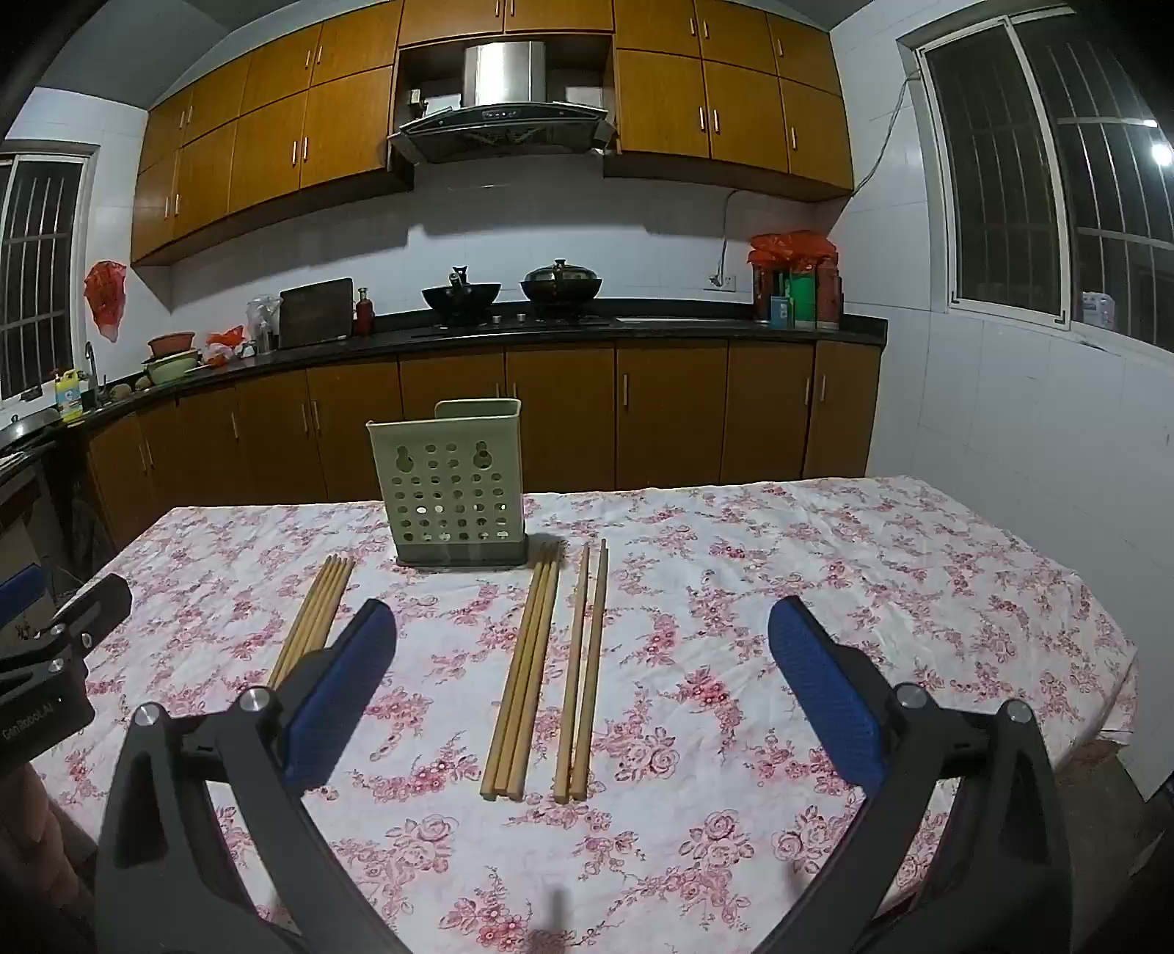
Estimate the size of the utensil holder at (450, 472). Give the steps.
True span ≈ 15.7 cm
Edges: (443, 401), (450, 566)
Apparent span = √((450 − 443)² + (566 − 401)²) = 165 px
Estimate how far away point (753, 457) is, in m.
1.705
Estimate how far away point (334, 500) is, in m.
1.598
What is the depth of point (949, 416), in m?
1.242
